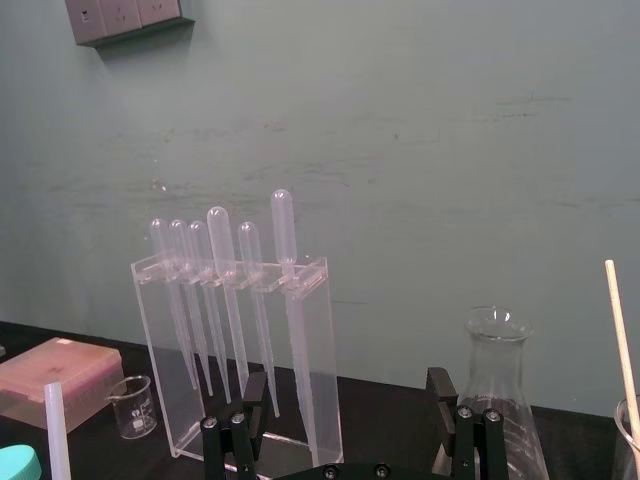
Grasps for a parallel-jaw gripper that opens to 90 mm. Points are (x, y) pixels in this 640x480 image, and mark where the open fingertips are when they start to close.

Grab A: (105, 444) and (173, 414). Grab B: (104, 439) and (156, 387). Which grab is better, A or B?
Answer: B

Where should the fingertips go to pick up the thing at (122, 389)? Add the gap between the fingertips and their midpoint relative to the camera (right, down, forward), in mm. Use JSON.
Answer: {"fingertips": [[103, 425], [167, 399]], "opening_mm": 62, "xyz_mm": [-193, 171, 402]}

